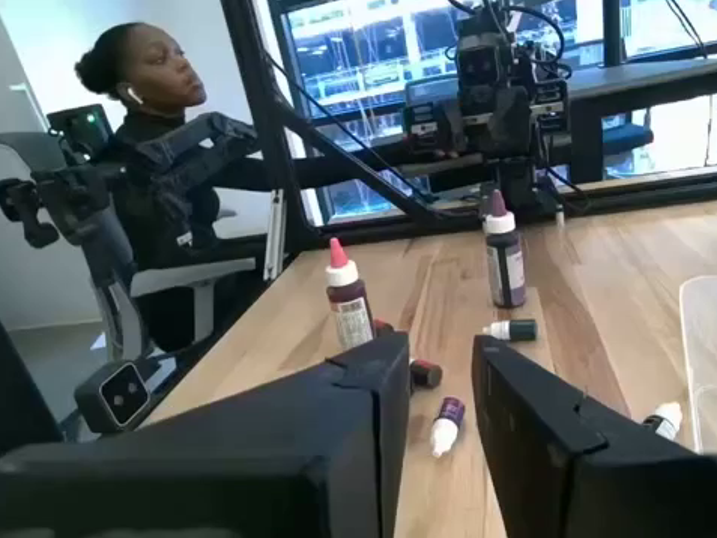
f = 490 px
extra camera distance the point at (585, 203) compared to the point at (532, 257) (centimeters) = 10
the point at (239, 353) z-depth (centimeters) = 52
the point at (175, 395) z-depth (centimeters) = 47
